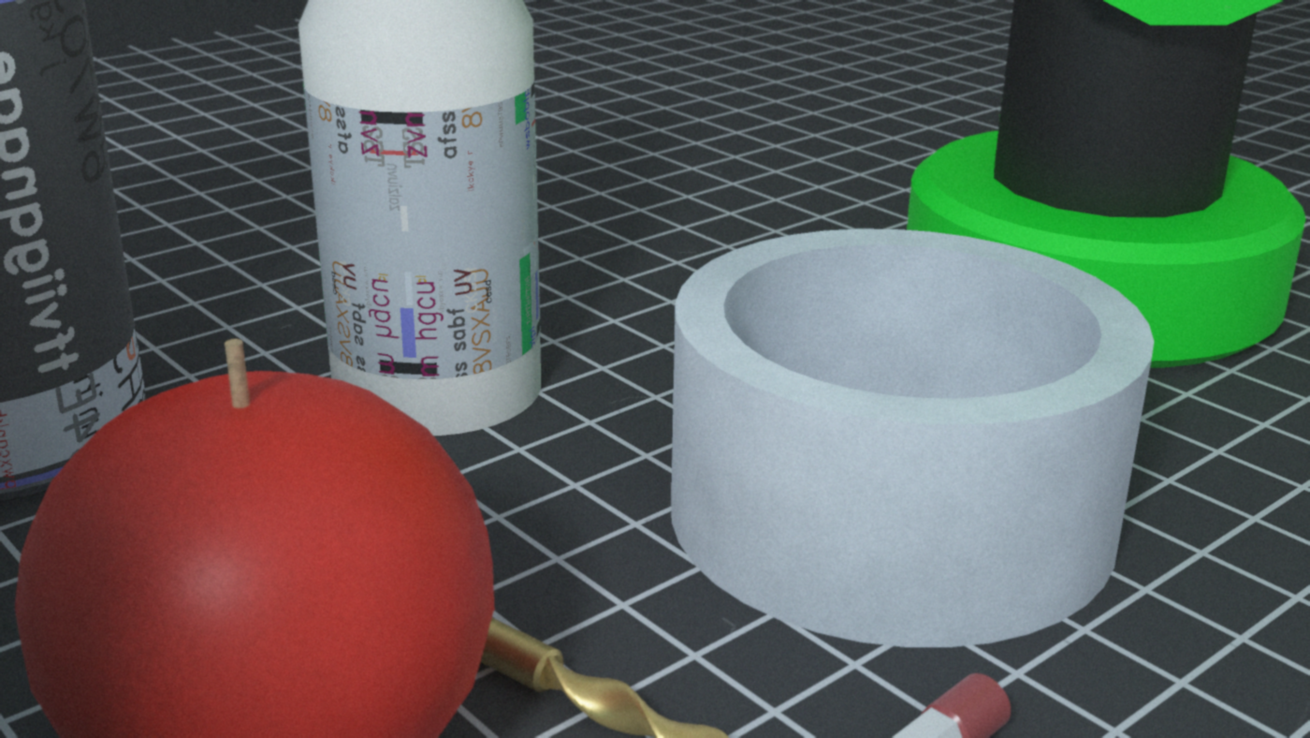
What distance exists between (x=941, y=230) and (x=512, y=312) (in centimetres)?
12.7

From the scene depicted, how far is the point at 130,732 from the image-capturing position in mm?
207

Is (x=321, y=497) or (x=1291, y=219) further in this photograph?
(x=1291, y=219)

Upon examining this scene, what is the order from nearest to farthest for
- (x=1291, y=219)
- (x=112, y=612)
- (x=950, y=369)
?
(x=112, y=612), (x=950, y=369), (x=1291, y=219)

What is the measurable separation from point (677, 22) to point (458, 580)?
0.553 m

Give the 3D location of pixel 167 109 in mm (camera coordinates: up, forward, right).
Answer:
(103, 592, -194)

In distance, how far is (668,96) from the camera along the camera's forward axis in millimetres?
617

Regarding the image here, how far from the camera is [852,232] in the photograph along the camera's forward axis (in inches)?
13.60

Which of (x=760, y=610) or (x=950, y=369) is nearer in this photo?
(x=760, y=610)

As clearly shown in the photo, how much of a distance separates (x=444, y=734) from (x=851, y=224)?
272 millimetres

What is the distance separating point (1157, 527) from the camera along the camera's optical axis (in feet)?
1.058

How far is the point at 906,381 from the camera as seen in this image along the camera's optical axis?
13.90 inches

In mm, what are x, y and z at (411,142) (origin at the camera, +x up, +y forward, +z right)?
(49, 323, -53)

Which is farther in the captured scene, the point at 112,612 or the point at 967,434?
the point at 967,434

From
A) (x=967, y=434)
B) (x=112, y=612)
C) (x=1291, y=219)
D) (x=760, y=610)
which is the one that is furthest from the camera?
(x=1291, y=219)

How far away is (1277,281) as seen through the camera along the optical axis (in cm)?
39.5

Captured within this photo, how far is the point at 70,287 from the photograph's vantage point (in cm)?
31.6

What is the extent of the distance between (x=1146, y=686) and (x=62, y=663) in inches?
7.30

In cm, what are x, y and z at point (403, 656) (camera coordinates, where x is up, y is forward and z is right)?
(-4.1, 21.4, -3.6)

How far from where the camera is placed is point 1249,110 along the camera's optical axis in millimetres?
611

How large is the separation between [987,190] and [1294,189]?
0.173m

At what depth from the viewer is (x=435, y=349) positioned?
345 millimetres

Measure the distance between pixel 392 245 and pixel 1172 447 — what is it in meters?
0.189
